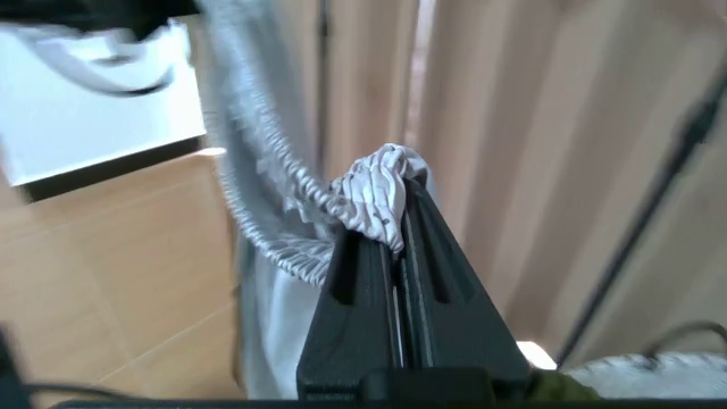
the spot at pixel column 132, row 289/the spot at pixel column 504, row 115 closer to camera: The spot at pixel column 504, row 115.
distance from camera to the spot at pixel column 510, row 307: 100.8 centimetres.
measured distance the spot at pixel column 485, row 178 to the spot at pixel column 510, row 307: 37.0 centimetres.
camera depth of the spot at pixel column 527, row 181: 84.3 centimetres.
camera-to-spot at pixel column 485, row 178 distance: 92.1 centimetres.
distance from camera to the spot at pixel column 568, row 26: 67.3 centimetres.
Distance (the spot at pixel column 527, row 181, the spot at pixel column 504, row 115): 15.9 centimetres.
